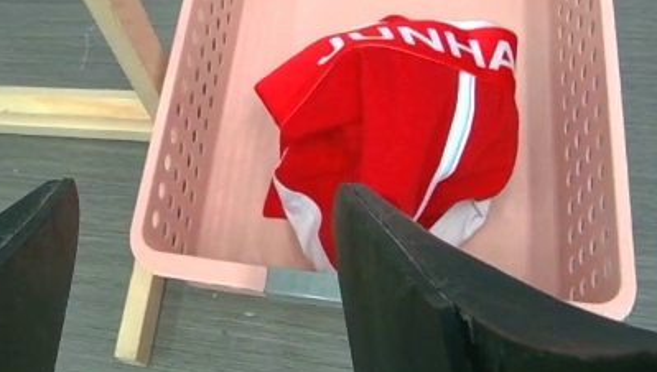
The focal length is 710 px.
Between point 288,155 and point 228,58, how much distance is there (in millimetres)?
108

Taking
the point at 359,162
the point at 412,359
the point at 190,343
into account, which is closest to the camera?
the point at 412,359

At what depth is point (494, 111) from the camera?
1.149ft

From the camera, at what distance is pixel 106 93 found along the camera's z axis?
0.389m

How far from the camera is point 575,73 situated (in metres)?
0.385

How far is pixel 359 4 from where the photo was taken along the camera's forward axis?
45.6 cm

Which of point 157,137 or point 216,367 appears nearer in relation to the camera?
point 157,137

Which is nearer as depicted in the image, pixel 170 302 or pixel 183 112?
pixel 183 112

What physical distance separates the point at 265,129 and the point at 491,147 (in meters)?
0.138

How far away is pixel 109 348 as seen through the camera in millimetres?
383

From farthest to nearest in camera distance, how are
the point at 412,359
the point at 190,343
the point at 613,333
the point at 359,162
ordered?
the point at 190,343
the point at 359,162
the point at 412,359
the point at 613,333

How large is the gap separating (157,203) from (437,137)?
0.133 m

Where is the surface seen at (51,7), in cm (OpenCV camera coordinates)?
(-19.6, -12.6, 47.5)

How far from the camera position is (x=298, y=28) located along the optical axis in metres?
0.451

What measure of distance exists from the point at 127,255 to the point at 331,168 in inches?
5.28

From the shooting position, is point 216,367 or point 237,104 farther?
point 237,104

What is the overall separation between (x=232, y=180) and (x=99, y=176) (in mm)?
84

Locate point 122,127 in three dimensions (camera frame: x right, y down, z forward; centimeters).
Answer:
(-12.3, -3.4, 41.1)

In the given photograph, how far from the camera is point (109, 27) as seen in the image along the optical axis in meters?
0.300

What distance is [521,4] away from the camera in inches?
17.70

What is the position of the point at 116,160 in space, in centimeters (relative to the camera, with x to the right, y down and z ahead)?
(-13.1, -1.5, 42.6)

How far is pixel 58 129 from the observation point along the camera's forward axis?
16.55 inches

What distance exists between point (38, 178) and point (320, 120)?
0.657ft
